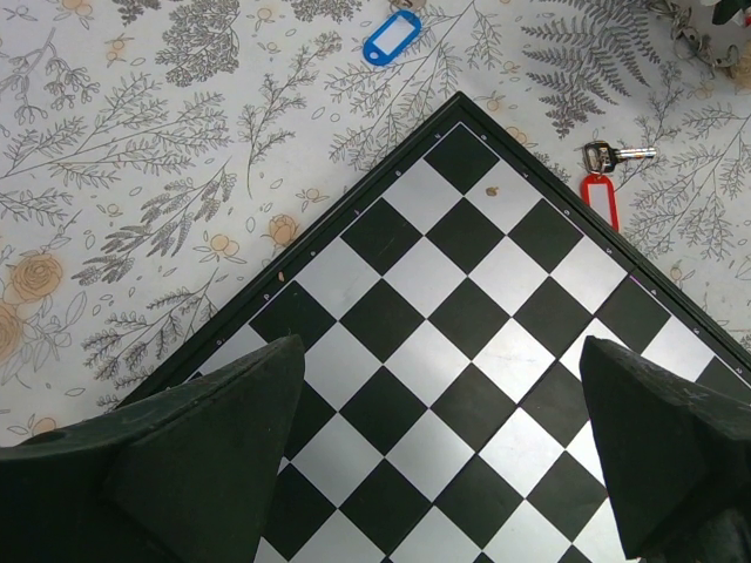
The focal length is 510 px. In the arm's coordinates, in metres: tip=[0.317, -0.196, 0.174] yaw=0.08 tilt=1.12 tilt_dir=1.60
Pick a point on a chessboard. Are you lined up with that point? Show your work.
Chessboard: at (445, 287)
Where the gripper would land if lowered straight down: (415, 379)
Error right in the image ≈ 0.016 m
Error up in the image ≈ 0.053 m
Image right, in the arm's axes = (cos(yaw), sin(yaw)) = (cos(0.08), sin(0.08)) = (0.997, 0.080)
Image up, in the arm's axes = (-sin(yaw), cos(yaw)) = (-0.080, 0.997)
Move = error right · image right + error up · image up = 0.016 · (0.997, 0.080) + 0.053 · (-0.080, 0.997) = (0.012, 0.054) m
New position = tip + move = (0.317, -0.196) + (0.012, 0.054) = (0.329, -0.142) m
Length of the move = √(0.012² + 0.054²) = 0.055 m
Lined up (within 0.02 m)? 0.055 ≥ 0.02, so no
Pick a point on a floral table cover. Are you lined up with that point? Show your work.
Floral table cover: at (168, 126)
Where the gripper would land if lowered straight down: (415, 379)
Error right in the image ≈ -0.160 m
Error up in the image ≈ 0.157 m
Image right, in the arm's axes = (cos(yaw), sin(yaw)) = (cos(0.08), sin(0.08)) = (0.997, 0.080)
Image up, in the arm's axes = (-sin(yaw), cos(yaw)) = (-0.080, 0.997)
Move = error right · image right + error up · image up = -0.160 · (0.997, 0.080) + 0.157 · (-0.080, 0.997) = (-0.172, 0.144) m
New position = tip + move = (0.317, -0.196) + (-0.172, 0.144) = (0.145, -0.052) m
Length of the move = √((-0.172)² + 0.144²) = 0.224 m
Lined up (within 0.02 m)? 0.224 ≥ 0.02, so no
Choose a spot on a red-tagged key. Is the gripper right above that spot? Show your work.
Red-tagged key: at (597, 184)
Where the gripper would land if lowered straight down: (415, 379)
Error right in the image ≈ 0.122 m
Error up in the image ≈ 0.133 m
Image right, in the arm's axes = (cos(yaw), sin(yaw)) = (cos(0.08), sin(0.08)) = (0.997, 0.080)
Image up, in the arm's axes = (-sin(yaw), cos(yaw)) = (-0.080, 0.997)
Move = error right · image right + error up · image up = 0.122 · (0.997, 0.080) + 0.133 · (-0.080, 0.997) = (0.111, 0.142) m
New position = tip + move = (0.317, -0.196) + (0.111, 0.142) = (0.428, -0.054) m
Length of the move = √(0.111² + 0.142²) = 0.180 m
Lined up (within 0.02 m)? 0.180 ≥ 0.02, so no
